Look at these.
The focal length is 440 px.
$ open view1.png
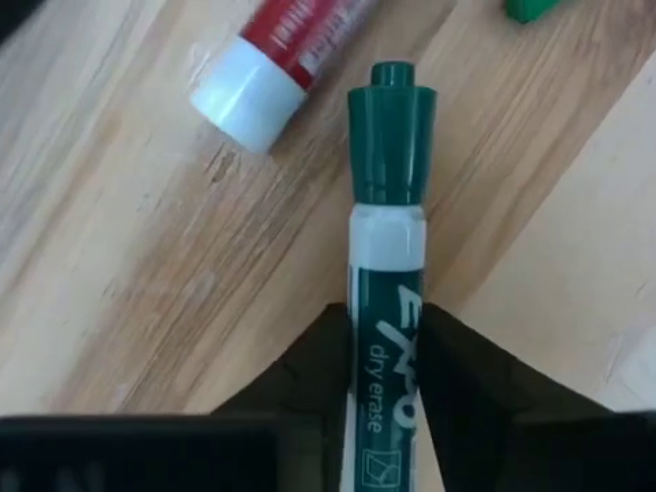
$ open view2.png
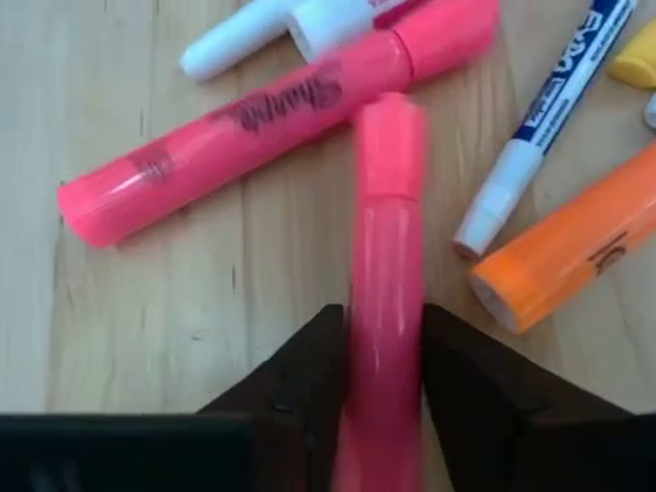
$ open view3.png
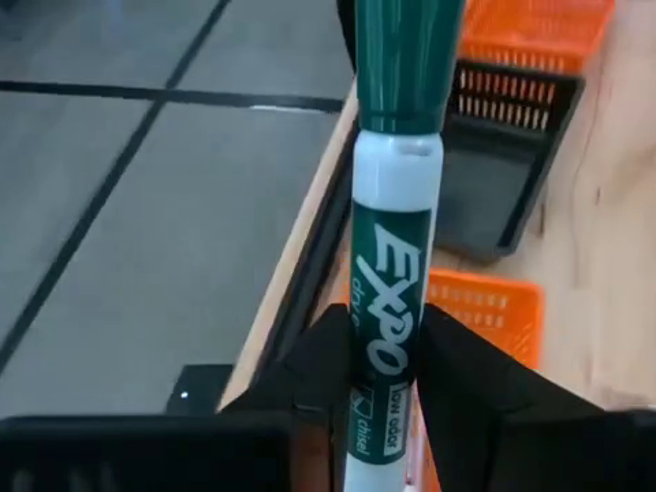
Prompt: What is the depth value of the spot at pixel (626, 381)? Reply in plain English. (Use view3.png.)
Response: Close to 254 millimetres.

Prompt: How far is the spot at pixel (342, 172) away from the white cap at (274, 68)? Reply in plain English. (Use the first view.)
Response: 26 millimetres or so.

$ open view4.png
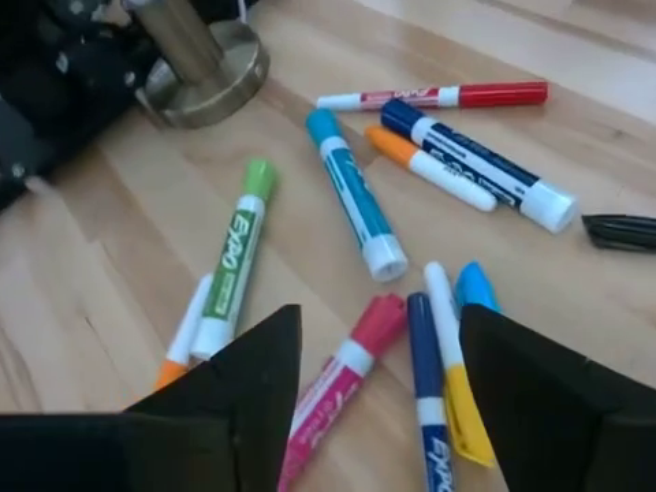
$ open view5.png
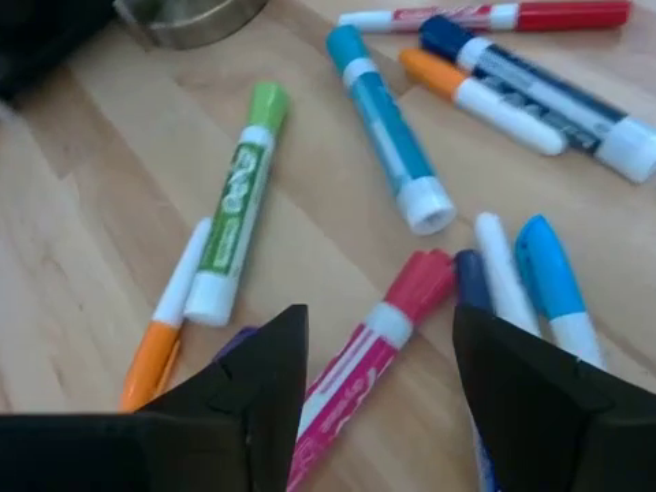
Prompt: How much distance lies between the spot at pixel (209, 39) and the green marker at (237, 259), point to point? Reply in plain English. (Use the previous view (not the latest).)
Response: Around 176 millimetres.

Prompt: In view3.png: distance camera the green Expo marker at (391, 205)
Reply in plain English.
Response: The green Expo marker at (391, 205) sits about 79 millimetres away.

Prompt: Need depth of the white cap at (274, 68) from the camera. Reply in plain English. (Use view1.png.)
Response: It's 85 millimetres away.

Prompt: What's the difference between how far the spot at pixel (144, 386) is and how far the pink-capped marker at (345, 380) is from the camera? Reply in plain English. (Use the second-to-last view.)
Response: 48 millimetres farther.

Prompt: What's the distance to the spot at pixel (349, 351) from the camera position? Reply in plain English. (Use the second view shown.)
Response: The depth is 97 millimetres.

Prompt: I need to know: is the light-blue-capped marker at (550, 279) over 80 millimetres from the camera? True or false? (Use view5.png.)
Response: true

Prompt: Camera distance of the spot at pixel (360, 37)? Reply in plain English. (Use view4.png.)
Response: Roughly 315 millimetres from the viewpoint.

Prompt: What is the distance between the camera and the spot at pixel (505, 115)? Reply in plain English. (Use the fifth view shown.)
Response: 181 millimetres or so.

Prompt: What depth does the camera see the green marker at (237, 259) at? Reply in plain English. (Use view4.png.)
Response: It's roughly 235 millimetres from the lens.

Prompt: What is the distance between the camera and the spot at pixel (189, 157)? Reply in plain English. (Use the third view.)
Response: Roughly 1757 millimetres from the viewpoint.

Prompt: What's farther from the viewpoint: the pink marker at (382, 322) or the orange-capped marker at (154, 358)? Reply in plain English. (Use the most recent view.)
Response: The orange-capped marker is deeper.

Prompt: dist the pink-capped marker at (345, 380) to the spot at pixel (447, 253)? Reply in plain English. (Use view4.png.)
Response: 78 millimetres or so.

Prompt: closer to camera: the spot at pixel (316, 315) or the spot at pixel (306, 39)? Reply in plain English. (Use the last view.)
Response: Closer: the spot at pixel (316, 315)

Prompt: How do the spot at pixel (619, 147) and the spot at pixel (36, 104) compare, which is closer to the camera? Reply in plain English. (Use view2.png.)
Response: The spot at pixel (619, 147), it seems.

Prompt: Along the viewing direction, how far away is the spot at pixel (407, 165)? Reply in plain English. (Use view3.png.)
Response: 76 millimetres or so.

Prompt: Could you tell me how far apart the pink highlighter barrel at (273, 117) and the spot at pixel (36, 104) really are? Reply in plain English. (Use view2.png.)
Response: approx 79 millimetres

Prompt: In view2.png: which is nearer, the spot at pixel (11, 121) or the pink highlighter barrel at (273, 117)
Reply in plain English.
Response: It looks like the pink highlighter barrel at (273, 117) is nearer.

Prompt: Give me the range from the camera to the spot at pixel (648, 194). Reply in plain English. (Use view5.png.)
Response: Approximately 158 millimetres.

